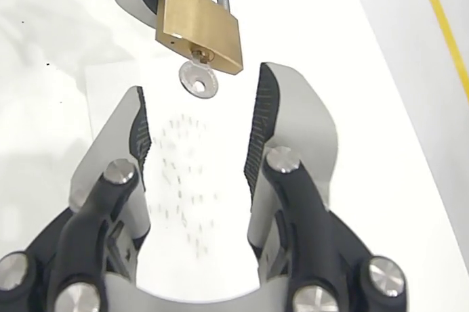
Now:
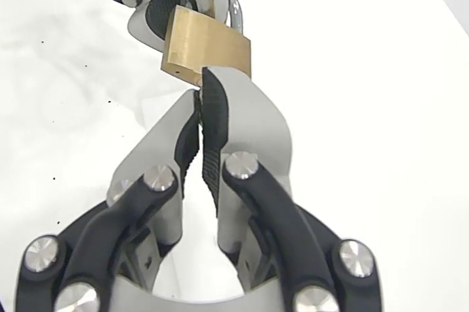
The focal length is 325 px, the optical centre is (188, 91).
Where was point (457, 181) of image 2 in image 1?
[350, 163]
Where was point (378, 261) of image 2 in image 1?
hidden
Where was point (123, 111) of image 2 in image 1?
[62, 76]
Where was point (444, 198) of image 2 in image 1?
[339, 176]
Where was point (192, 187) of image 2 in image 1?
hidden
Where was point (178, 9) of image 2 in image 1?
out of view
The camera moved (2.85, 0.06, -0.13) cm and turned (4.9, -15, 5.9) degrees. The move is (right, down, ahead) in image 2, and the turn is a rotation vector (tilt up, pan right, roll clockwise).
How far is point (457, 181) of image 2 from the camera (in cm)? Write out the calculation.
Match in image 1: (350, 163)
Lens distortion: too large to triangulate
Estimated depth ≈ 34.6 cm
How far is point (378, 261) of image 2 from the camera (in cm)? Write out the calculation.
Match in image 1: hidden, so can't triangulate
Estimated depth ≈ 31.8 cm
